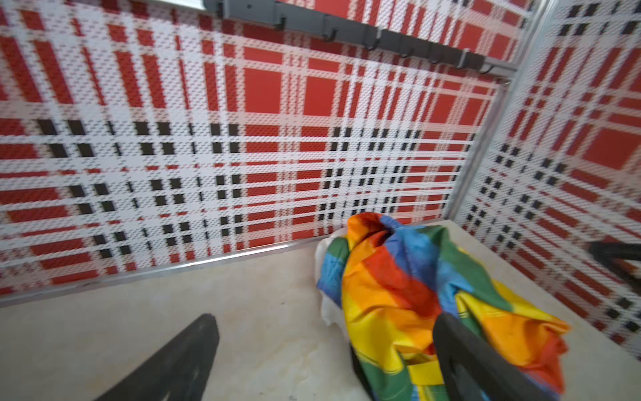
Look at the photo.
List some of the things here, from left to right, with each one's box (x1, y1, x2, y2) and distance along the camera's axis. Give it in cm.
- black metal rail: [203, 0, 516, 77]; 33.5 cm
- white cloth: [314, 228, 349, 343]; 42.0 cm
- rainbow cloth: [318, 213, 569, 401]; 39.0 cm

